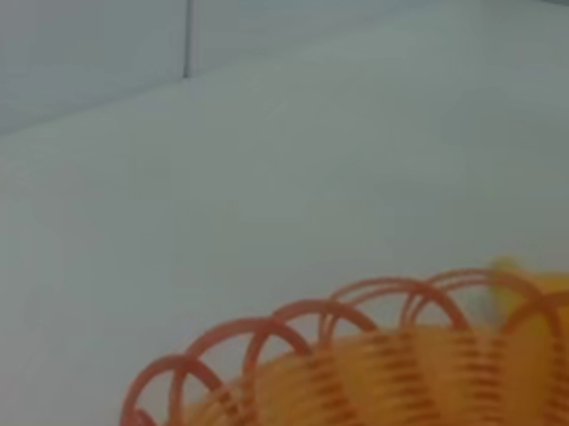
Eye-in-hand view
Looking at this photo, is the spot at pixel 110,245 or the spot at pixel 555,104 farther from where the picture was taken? The spot at pixel 555,104.
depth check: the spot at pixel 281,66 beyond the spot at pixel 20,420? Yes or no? Yes.
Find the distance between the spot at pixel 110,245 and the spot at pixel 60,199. 2.0 in.
